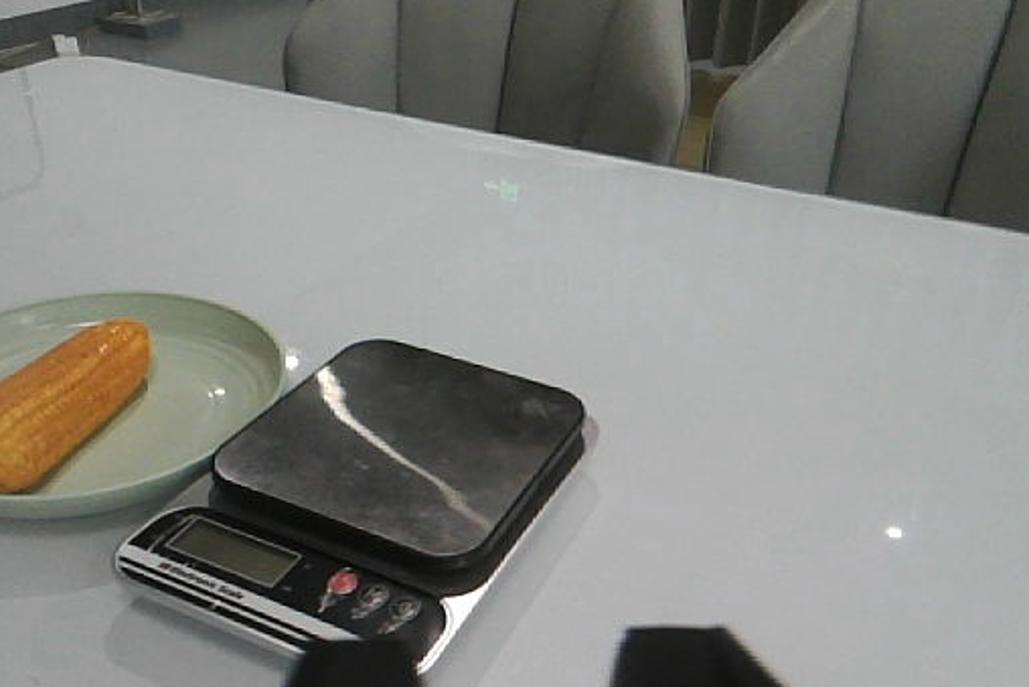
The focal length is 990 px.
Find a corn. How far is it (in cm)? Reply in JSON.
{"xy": [39, 414], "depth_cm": 46.5}
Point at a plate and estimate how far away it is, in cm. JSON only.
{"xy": [219, 369], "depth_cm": 56.3}
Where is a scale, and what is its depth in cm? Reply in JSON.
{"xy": [375, 497], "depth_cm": 42.6}
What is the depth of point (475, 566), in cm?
40.9
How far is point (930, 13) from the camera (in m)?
1.05
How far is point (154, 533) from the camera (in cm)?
42.4
